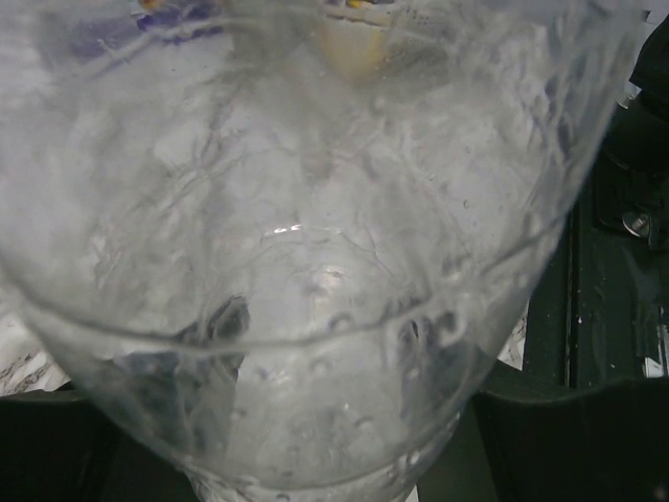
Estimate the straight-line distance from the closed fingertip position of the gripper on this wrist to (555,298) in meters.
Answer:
0.249

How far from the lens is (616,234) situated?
354 mm

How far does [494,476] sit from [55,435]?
6.2cm

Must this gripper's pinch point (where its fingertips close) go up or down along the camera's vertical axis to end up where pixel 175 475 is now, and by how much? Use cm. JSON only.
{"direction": "down", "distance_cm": 2.8}

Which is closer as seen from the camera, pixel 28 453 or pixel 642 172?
pixel 28 453

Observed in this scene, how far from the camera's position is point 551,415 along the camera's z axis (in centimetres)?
4.4

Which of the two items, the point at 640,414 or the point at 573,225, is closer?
the point at 640,414

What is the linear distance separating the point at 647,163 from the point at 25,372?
524mm

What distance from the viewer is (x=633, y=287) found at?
1.071 ft

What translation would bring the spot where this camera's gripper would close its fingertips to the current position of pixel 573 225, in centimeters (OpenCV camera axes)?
(21.8, -4.6, 21.4)

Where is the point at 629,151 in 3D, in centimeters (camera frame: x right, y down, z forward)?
(26.9, -9.6, 37.2)

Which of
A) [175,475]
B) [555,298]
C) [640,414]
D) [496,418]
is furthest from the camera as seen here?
[555,298]

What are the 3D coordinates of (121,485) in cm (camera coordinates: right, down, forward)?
(-3.7, 3.9, 6.9)

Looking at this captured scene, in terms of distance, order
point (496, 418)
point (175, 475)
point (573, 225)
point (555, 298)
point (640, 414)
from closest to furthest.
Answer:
point (640, 414)
point (496, 418)
point (175, 475)
point (555, 298)
point (573, 225)

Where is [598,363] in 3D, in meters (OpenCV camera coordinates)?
(0.187, 0.077, 0.291)

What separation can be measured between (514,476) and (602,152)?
432mm

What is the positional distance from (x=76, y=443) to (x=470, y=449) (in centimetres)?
5.8

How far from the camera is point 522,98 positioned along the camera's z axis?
47.7 centimetres

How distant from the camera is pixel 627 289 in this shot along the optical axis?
32.5cm

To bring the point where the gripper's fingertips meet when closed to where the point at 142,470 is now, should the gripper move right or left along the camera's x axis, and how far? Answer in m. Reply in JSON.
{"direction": "left", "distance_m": 0.028}

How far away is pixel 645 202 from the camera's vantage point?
36.4 cm

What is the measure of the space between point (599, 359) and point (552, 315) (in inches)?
1.68

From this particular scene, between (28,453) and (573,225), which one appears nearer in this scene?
(28,453)

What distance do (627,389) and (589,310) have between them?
33.0 cm

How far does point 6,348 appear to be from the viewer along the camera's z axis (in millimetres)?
272

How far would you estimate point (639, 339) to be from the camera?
0.301 metres

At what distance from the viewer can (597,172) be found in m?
0.384
